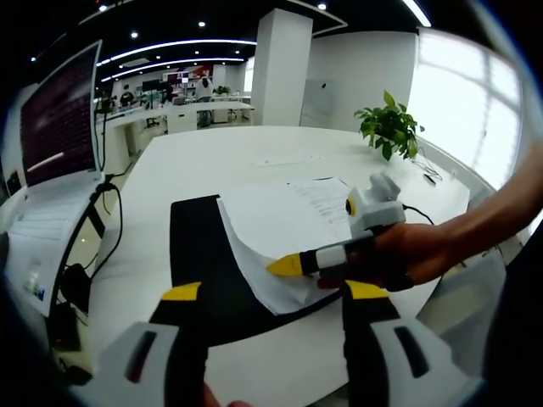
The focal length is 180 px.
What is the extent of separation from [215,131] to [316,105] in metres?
2.90

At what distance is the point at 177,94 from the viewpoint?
3.63 metres

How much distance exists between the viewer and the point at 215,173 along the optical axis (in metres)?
0.51

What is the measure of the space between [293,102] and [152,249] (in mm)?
3146

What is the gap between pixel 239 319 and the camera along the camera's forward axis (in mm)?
197

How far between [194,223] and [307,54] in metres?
3.26

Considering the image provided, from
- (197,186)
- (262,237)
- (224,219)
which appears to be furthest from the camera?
(197,186)

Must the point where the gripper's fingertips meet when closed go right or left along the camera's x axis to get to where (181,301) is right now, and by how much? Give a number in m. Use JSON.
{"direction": "left", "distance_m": 0.049}

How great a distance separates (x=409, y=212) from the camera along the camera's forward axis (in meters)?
0.44

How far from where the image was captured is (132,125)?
6.918ft

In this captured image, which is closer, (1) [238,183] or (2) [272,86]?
(1) [238,183]

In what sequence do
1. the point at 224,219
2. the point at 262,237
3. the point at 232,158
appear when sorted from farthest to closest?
1. the point at 232,158
2. the point at 224,219
3. the point at 262,237

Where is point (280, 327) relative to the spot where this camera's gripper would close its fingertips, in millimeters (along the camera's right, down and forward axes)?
(5, 105, 78)

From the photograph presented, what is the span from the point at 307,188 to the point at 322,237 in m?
0.17

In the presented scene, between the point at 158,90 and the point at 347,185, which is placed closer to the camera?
the point at 347,185

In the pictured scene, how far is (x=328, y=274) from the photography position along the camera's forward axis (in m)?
0.20

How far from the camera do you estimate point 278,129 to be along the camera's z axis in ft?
3.50

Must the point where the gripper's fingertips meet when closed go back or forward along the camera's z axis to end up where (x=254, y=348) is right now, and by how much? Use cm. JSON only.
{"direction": "forward", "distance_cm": 5.0}

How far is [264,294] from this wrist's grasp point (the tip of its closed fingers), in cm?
13.4

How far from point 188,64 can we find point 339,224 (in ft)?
25.26

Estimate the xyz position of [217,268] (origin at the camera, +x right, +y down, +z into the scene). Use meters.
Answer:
(-0.088, 0.102, 0.259)

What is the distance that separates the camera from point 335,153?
781 mm

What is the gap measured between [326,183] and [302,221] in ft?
0.64

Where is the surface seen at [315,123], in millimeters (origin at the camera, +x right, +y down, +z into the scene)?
(842, -1622, 3306)

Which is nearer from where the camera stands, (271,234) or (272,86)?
(271,234)

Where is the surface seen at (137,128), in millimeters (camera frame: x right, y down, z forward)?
(-2402, -1318, 2256)

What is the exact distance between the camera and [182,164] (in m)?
0.55
